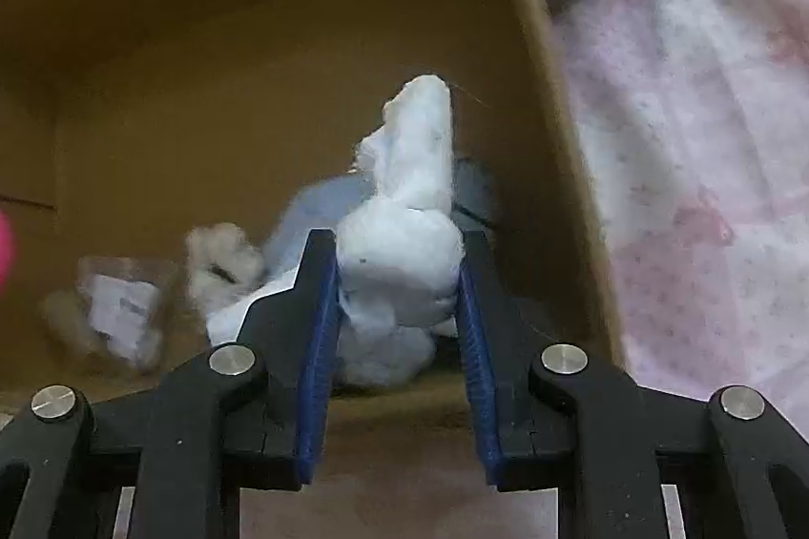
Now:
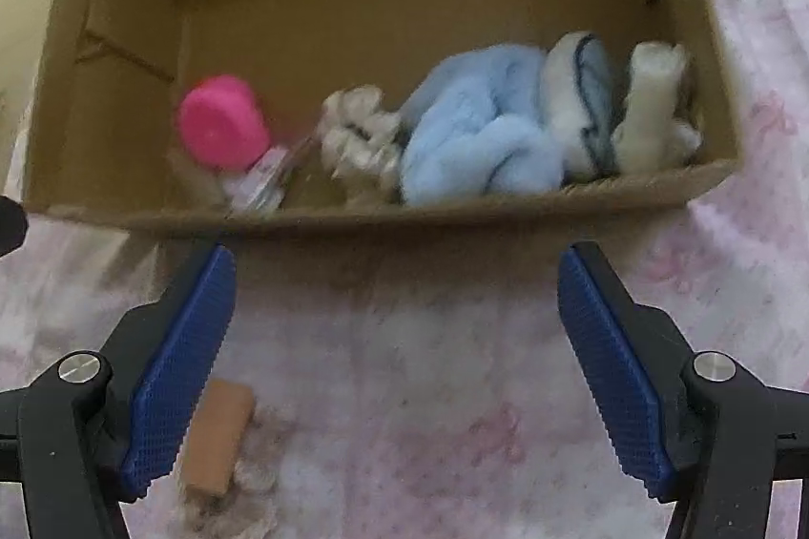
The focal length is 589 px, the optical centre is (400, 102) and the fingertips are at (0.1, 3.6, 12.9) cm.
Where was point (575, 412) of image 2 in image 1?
out of view
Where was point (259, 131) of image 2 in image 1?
[133, 269]
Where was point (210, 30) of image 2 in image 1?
[83, 151]
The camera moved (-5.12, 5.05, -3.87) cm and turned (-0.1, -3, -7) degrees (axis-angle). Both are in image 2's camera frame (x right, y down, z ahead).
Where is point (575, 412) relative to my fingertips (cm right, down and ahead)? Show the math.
Match in image 1: out of view, so can't triangulate
Depth by eye ≈ 18.4 cm
Right of the camera ≈ 6.3 cm
Down from the camera ≈ 11.2 cm
Offset = (right, down, depth) - fingertips = (6.3, 11.2, 18.4) - (0.1, 3.6, 12.9) = (6.2, 7.6, 5.5) cm
Would closing now pinch that exact spot? no
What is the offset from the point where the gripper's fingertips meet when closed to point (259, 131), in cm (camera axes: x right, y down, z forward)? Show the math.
Match in image 1: (133, 269)
Lens distortion: too large to triangulate
Depth by eye ≈ 29.0 cm
Right of the camera ≈ -7.1 cm
Down from the camera ≈ 1.5 cm
Offset = (right, down, depth) - fingertips = (-7.1, 1.5, 29.0) - (0.1, 3.6, 12.9) = (-7.2, -2.1, 16.1) cm
Would closing now pinch that exact spot? no
